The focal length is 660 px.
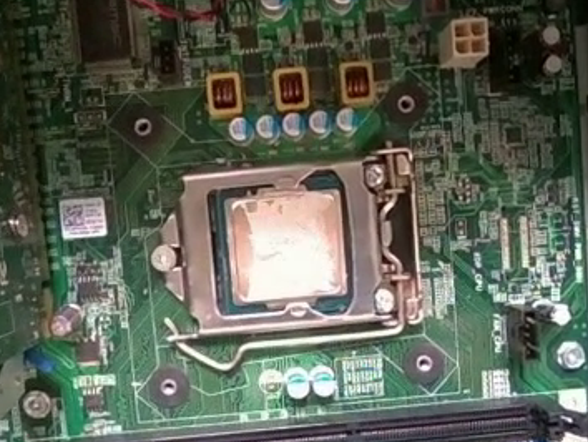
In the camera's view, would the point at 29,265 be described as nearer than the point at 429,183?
Yes

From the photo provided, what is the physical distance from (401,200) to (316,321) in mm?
42

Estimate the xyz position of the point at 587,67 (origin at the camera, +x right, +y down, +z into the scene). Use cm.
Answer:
(8.7, -4.5, 20.3)

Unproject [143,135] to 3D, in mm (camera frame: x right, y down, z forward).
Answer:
(-43, -24, 187)

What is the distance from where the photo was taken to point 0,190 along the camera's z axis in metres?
0.156

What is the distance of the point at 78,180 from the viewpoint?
0.186 m

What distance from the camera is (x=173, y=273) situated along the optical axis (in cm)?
18.5

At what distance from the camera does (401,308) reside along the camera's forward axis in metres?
0.187

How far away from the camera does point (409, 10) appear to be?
192mm

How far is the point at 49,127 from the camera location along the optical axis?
186 millimetres

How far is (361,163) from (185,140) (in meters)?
0.050

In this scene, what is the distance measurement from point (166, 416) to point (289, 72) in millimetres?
104

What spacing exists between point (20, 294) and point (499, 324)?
0.437ft

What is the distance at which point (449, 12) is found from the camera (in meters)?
0.192

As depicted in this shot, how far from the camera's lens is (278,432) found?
0.184m

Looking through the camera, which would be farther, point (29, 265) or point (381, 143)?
point (381, 143)
